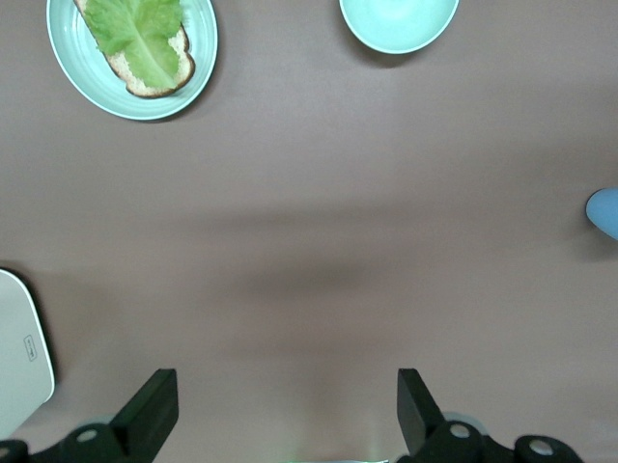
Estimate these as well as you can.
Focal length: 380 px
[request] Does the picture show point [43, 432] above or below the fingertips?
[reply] Point [43, 432] appears below the fingertips in the picture.
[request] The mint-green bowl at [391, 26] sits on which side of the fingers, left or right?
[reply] I'd say right.
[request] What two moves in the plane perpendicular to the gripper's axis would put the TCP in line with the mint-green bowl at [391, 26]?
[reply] The gripper should go 0.108 meters to the right and 0.294 meters up.
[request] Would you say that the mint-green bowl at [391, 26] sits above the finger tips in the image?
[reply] Yes.
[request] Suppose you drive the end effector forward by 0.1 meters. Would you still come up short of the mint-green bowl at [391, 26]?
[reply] yes
